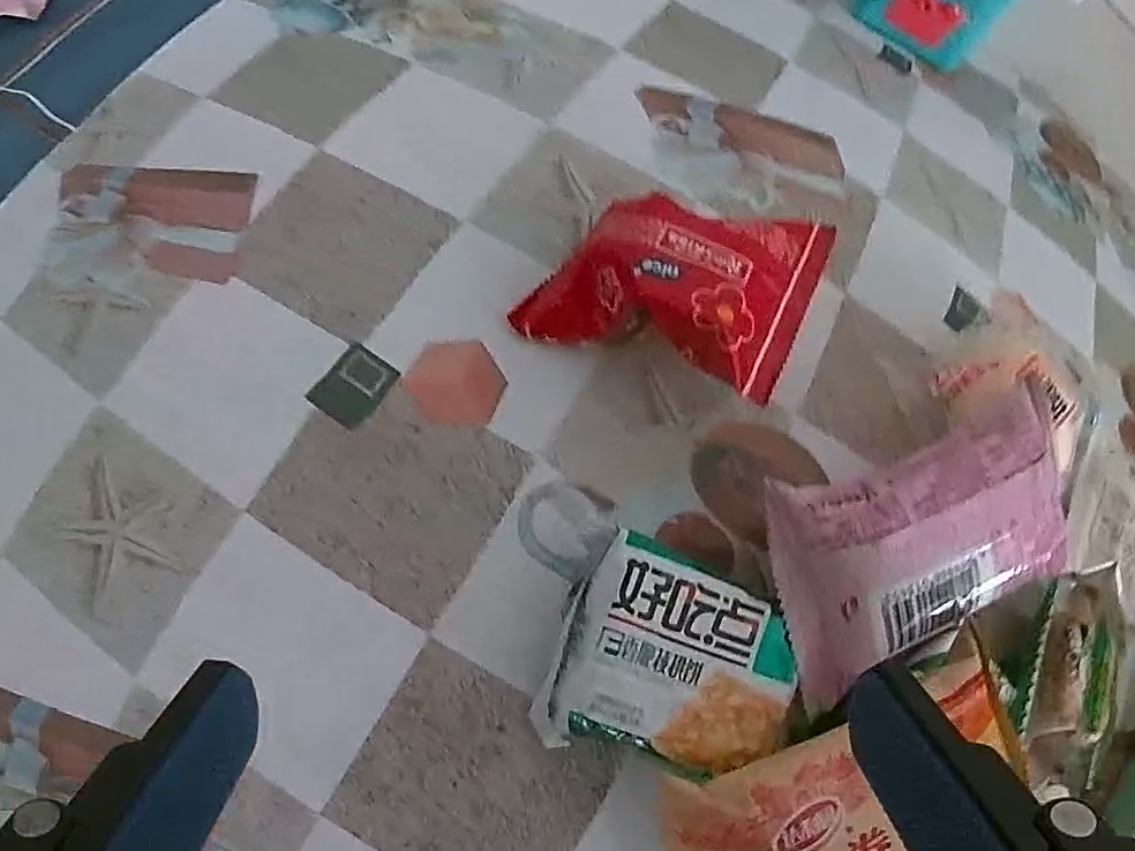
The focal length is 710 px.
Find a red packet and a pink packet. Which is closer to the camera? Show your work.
Red packet: at (727, 290), depth ~ 19.0 cm
Pink packet: at (887, 560), depth ~ 16.5 cm
Compare the depths: 16.5 < 19.0
Answer: pink packet
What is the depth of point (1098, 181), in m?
0.32
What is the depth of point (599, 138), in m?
0.26
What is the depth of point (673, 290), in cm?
18.9
